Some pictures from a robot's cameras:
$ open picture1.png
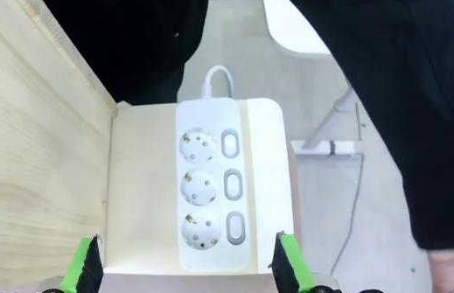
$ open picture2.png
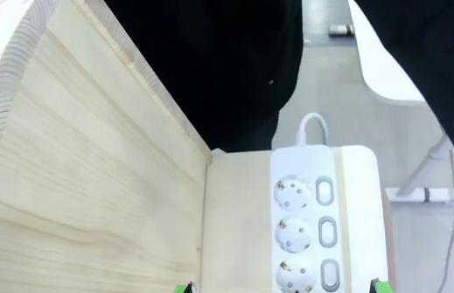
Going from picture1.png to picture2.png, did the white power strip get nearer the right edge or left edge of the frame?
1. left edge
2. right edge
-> 2
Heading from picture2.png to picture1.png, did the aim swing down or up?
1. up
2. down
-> 2
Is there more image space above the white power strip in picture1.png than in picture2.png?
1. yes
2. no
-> 2
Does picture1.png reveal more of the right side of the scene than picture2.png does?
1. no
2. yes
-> 2
